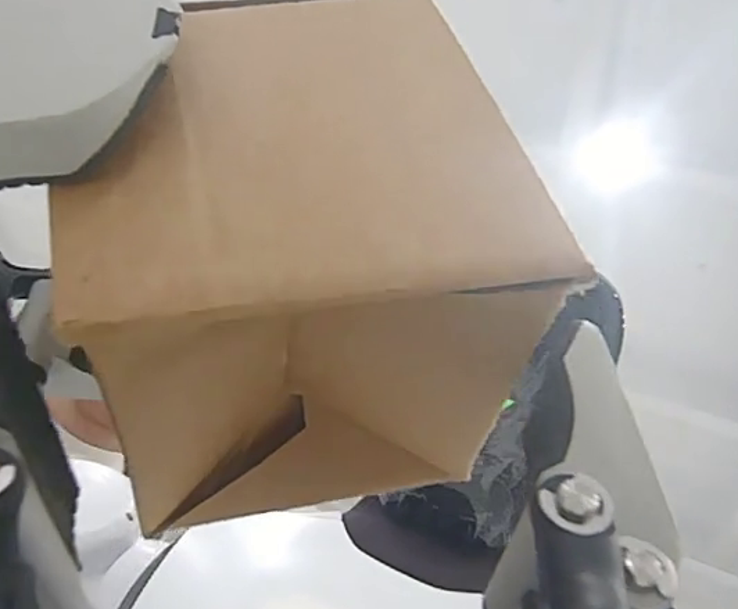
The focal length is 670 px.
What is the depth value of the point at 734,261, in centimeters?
~423.8 centimeters
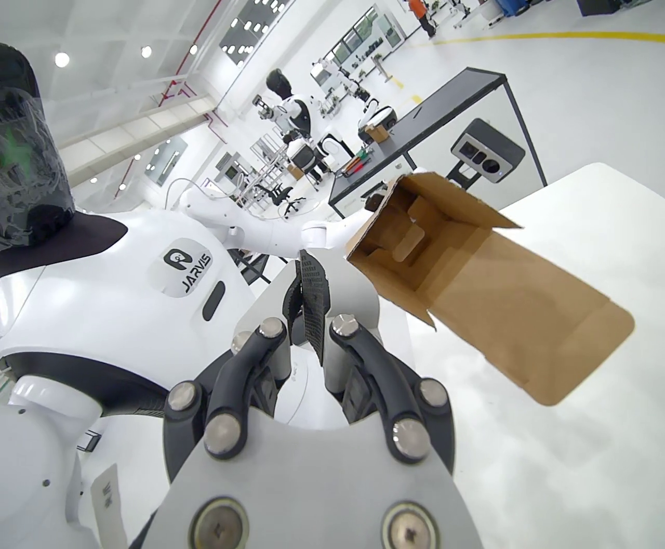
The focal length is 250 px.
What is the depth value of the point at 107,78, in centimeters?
~418.8 centimeters
